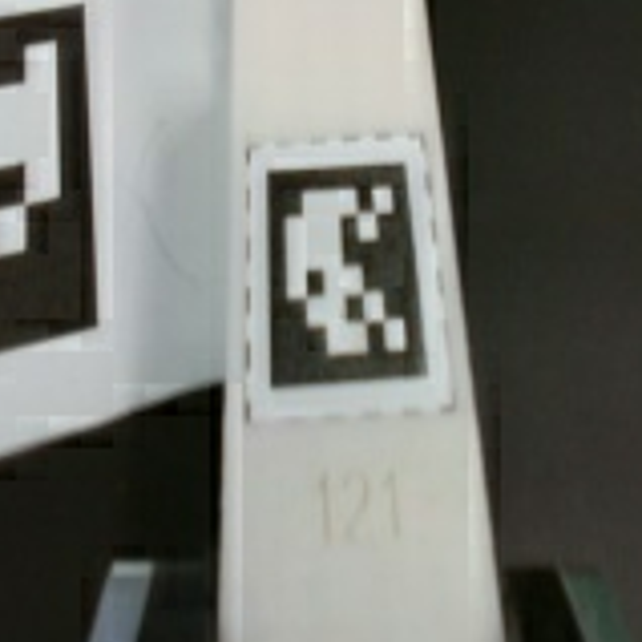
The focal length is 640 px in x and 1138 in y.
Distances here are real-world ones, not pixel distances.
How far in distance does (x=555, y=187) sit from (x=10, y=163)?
10.9 centimetres

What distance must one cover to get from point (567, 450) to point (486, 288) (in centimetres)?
2.2

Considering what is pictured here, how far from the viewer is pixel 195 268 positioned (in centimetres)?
11.9

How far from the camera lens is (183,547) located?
0.334 ft

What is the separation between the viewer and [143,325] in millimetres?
114

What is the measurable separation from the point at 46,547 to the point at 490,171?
93mm

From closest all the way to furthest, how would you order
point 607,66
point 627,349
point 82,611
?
point 82,611
point 627,349
point 607,66

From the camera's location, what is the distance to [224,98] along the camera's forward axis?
13.3 cm

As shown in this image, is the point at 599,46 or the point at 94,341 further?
the point at 599,46

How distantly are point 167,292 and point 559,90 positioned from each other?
0.090 meters

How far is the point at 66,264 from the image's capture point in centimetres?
11.6

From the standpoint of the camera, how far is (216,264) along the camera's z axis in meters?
0.120

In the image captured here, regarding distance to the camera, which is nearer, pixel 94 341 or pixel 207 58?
pixel 94 341

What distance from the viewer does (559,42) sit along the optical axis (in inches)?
5.84

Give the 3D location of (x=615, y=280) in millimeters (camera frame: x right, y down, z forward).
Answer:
(58, -5, 127)

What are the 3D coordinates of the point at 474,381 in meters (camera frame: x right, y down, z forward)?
(0.028, 0.006, 0.117)

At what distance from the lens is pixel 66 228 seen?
11.9 centimetres

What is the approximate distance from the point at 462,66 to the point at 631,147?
0.038 metres

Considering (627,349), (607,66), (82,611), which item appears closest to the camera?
(82,611)

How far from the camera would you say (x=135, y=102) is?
13.0cm

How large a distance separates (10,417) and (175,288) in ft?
0.098

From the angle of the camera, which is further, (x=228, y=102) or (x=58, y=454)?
(x=228, y=102)

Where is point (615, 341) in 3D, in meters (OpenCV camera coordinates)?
(0.056, 0.002, 0.123)
